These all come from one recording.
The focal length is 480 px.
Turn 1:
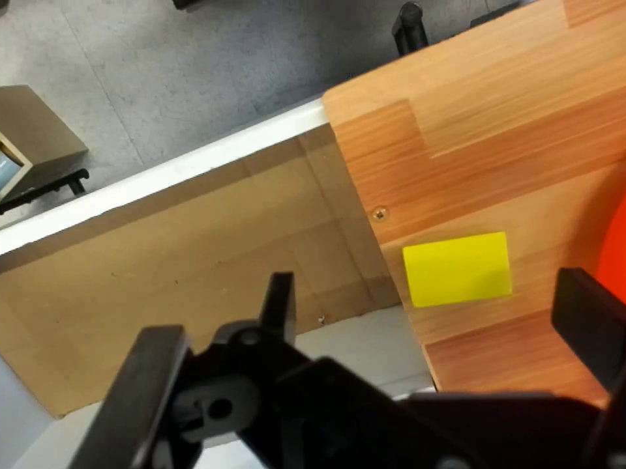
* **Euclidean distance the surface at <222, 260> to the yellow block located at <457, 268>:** 19.1 cm
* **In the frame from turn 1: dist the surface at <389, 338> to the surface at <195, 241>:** 15.4 cm
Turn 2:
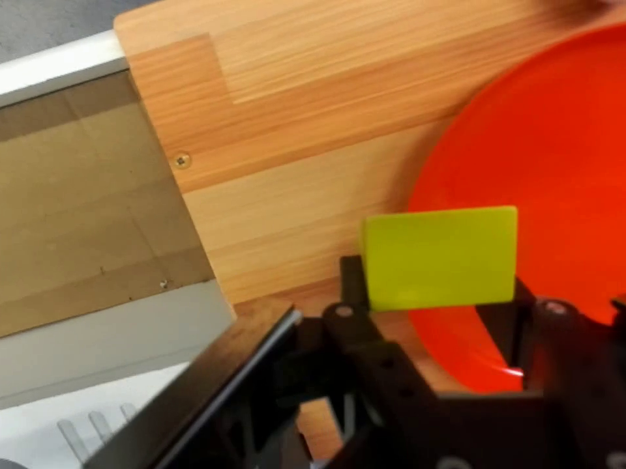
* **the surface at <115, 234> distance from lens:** 34.0 cm
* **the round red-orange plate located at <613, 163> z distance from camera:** 21.1 cm
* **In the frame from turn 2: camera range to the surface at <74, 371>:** 29.5 cm
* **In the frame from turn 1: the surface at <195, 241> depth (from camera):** 35.2 cm
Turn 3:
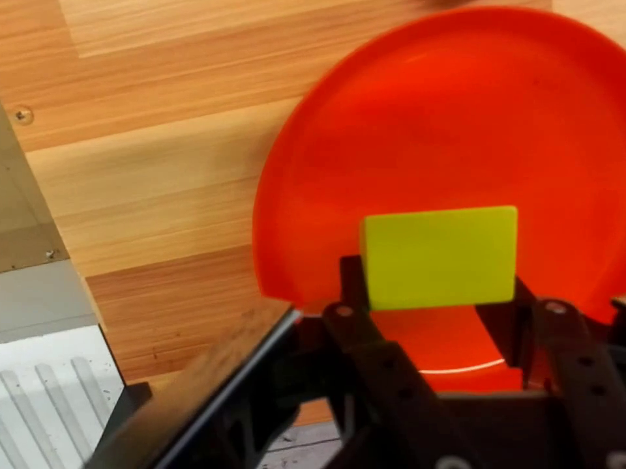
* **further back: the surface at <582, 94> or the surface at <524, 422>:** The surface at <582, 94>
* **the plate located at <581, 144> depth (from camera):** 20.3 cm
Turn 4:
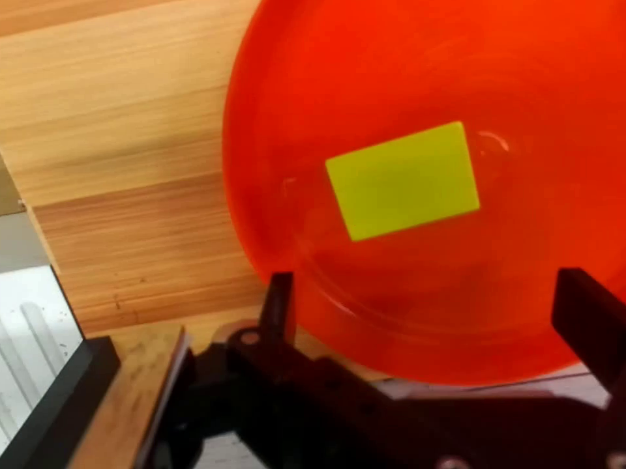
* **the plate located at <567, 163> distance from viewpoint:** 17.7 cm
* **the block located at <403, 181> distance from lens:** 14.4 cm
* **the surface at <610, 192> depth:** 17.9 cm
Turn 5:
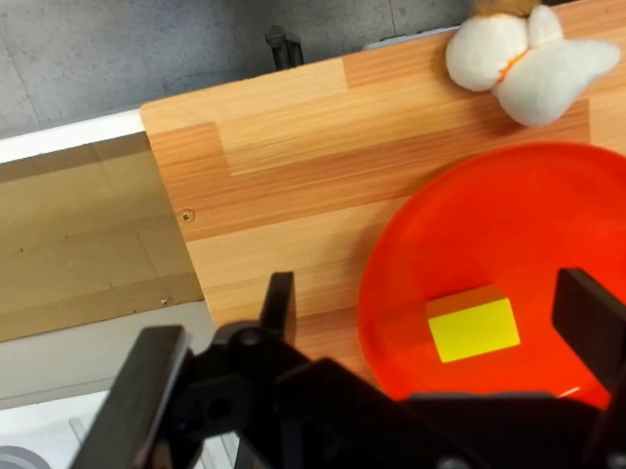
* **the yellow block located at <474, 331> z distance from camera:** 23.9 cm
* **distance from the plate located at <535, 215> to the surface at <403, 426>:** 21.2 cm
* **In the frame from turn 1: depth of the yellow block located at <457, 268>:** 22.1 cm
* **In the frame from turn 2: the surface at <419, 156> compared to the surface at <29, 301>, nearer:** The surface at <419, 156>
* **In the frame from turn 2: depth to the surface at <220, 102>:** 21.0 cm
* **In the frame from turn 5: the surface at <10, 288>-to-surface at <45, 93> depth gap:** 44.2 cm
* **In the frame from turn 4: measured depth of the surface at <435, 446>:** 7.2 cm
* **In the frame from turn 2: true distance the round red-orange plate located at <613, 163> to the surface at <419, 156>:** 8.9 cm
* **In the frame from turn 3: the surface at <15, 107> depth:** 20.4 cm
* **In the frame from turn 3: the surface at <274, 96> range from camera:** 20.2 cm
